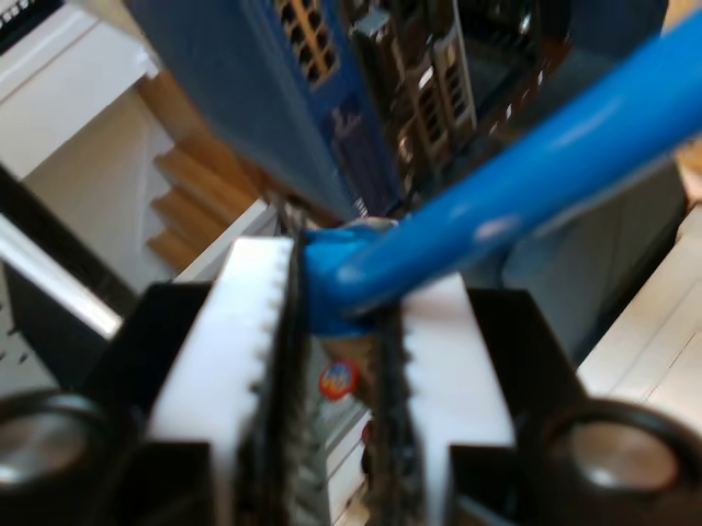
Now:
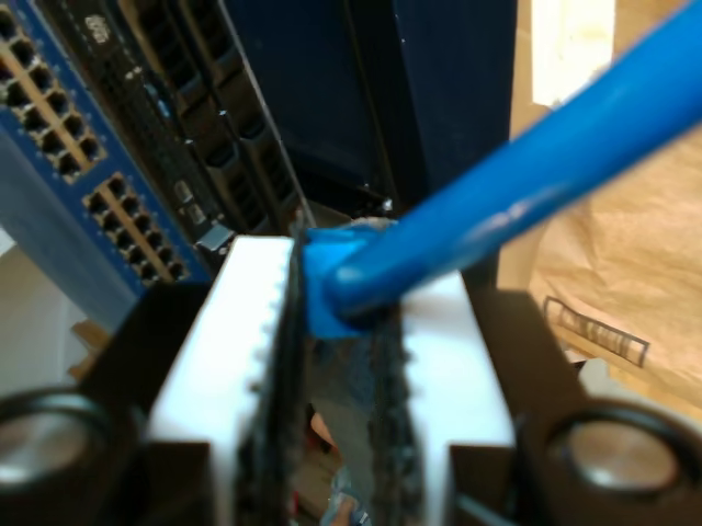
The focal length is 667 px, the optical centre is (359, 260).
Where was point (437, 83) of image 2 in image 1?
out of view
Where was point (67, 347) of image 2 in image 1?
[146, 221]
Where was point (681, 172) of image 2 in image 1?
out of view
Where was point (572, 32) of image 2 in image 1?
out of view
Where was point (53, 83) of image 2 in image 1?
out of view
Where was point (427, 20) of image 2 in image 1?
out of view
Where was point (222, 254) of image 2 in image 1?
[376, 45]
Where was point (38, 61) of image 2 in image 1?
out of view
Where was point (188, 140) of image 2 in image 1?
out of view
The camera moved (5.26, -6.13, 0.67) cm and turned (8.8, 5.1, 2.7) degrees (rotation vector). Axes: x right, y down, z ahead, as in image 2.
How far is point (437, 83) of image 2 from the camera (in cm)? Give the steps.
In image 1: out of view, so can't triangulate
Depth ≈ 52.1 cm
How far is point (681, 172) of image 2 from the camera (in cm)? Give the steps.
In image 1: out of view, so can't triangulate
Depth ≈ 37.9 cm
